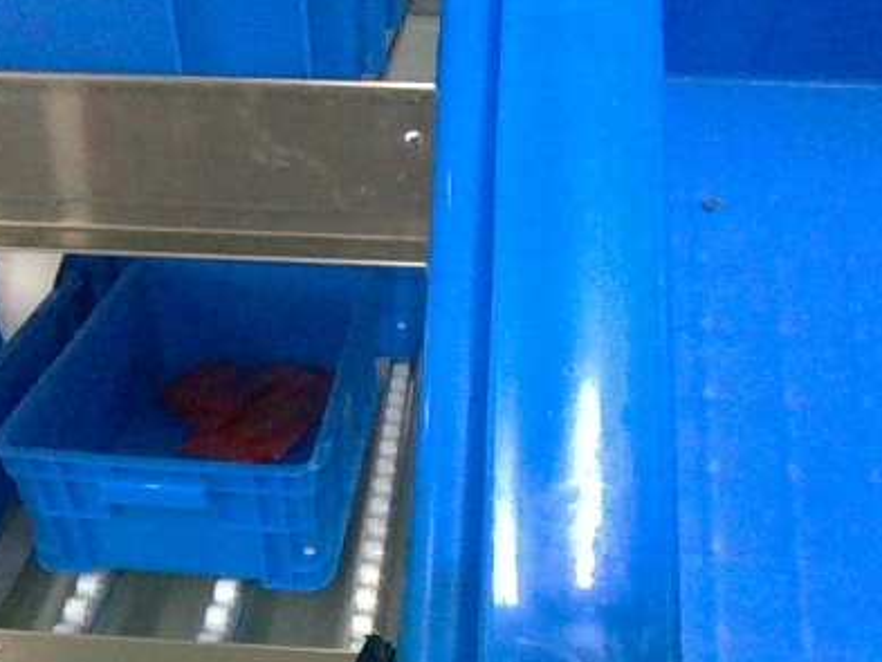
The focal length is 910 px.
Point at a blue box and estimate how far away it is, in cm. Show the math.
Pixel: (113, 497)
Edge pixels: (24, 404), (366, 433)
Apparent size = √((366 − 24)² + (433 − 404)²) = 343 px
True size ≈ 32.3 cm
Distance from the camera = focal length × true size / apparent size = 910 × 32.3 / 343 = 85.7 cm
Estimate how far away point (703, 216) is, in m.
0.263
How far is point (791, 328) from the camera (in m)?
0.253
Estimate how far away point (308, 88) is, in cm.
45.2
